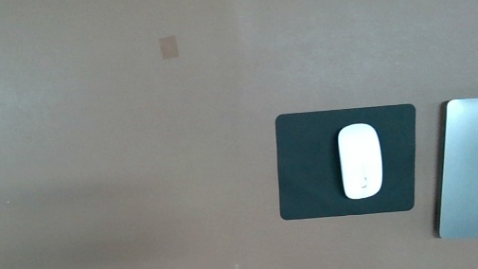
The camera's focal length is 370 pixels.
width check, the mouse vs 10 centimeters: is it wider
Answer yes or no.

No

How far from the camera would you say the mouse is?

About 52.9 centimeters

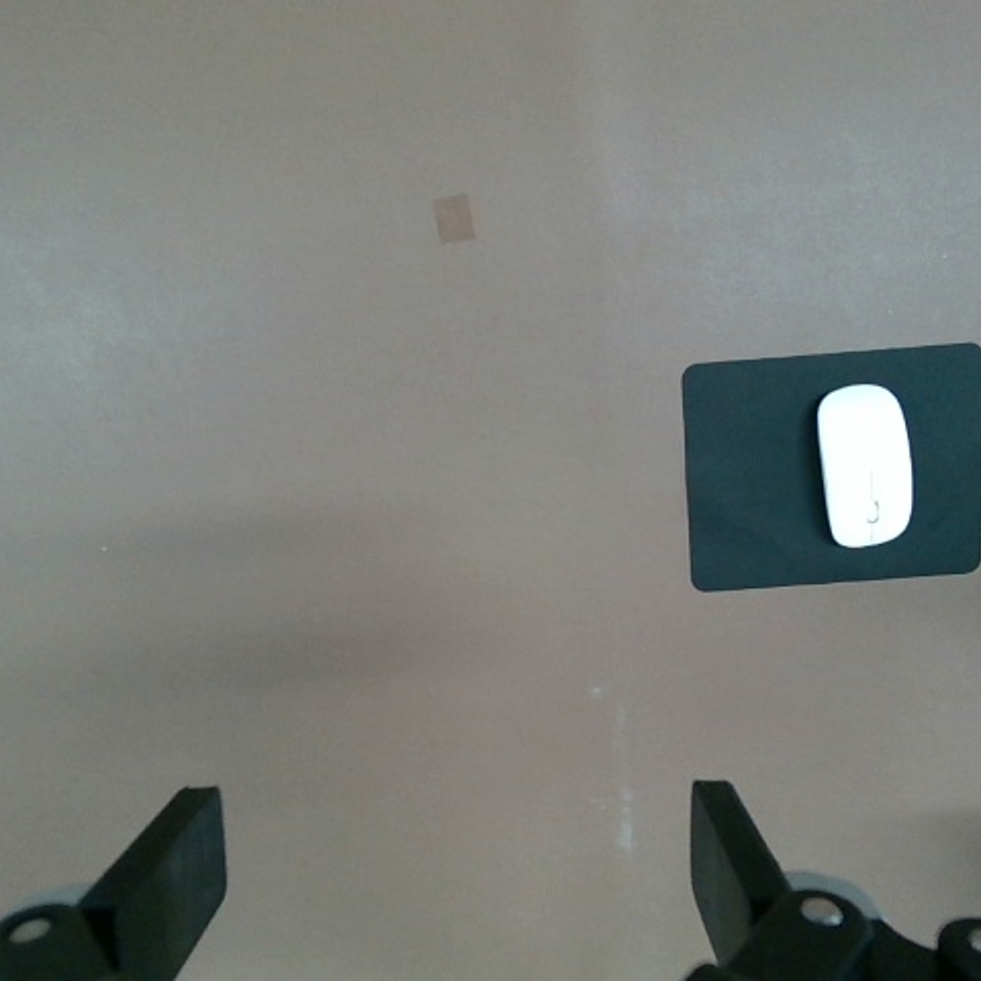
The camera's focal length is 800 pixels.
How far from the camera would you say the mouse is?

About 52.9 centimeters

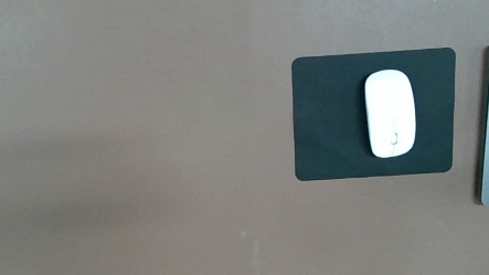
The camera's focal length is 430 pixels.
How far from the camera would you say the mouse is?

About 52.9 centimeters

